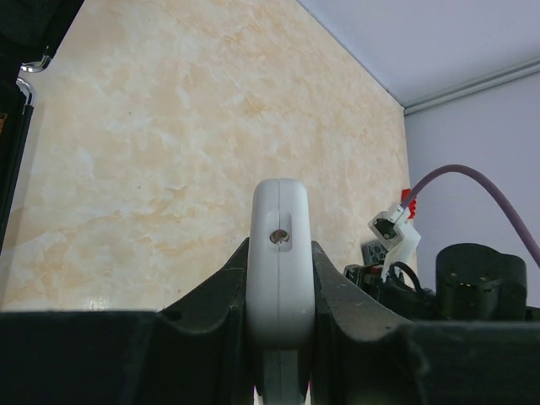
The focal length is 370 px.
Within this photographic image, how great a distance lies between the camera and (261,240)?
96 mm

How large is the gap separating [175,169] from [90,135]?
0.088 m

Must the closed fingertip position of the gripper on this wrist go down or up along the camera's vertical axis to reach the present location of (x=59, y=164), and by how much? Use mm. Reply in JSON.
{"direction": "up", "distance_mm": 50}

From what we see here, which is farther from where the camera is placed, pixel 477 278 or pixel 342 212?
pixel 342 212

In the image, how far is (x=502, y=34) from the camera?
2.405 ft

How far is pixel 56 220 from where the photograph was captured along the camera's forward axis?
29.0 cm

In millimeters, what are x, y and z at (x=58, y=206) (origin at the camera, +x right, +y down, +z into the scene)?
(-168, 3, 293)

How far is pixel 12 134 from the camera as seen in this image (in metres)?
0.251

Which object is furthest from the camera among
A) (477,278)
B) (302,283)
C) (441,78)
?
(441,78)

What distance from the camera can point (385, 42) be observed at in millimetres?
766

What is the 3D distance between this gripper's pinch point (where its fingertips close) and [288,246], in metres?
0.055

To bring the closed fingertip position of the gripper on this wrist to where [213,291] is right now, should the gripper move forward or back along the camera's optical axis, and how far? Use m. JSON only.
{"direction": "back", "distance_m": 0.056}

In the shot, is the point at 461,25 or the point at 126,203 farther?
the point at 461,25

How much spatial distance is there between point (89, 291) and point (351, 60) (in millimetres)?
664

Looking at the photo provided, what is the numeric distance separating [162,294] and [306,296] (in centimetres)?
28.9

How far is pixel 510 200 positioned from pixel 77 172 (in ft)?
2.735

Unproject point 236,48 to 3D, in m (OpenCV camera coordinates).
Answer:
(-0.044, -0.206, 0.489)

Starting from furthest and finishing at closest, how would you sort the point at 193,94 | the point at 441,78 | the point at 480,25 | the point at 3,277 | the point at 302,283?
1. the point at 441,78
2. the point at 480,25
3. the point at 193,94
4. the point at 3,277
5. the point at 302,283

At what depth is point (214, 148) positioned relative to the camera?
16.84 inches

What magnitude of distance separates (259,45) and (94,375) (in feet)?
1.808

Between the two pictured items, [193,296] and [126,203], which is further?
[126,203]

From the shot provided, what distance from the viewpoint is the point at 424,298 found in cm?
36.8

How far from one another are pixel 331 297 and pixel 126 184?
0.292 metres

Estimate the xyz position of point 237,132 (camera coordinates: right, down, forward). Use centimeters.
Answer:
(-4.1, -8.9, 46.0)

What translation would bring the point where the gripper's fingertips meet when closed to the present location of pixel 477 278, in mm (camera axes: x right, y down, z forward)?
(164, 42, 139)

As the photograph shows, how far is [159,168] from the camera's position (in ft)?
1.204

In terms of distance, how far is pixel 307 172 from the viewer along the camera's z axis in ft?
1.844
